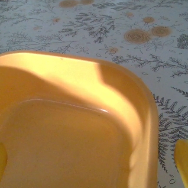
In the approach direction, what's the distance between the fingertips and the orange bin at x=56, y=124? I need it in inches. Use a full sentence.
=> Measured along the approach axis, the fingertips are short of the orange bin at x=56, y=124 by 2.9 inches.
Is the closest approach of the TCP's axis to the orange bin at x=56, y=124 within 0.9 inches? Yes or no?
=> No
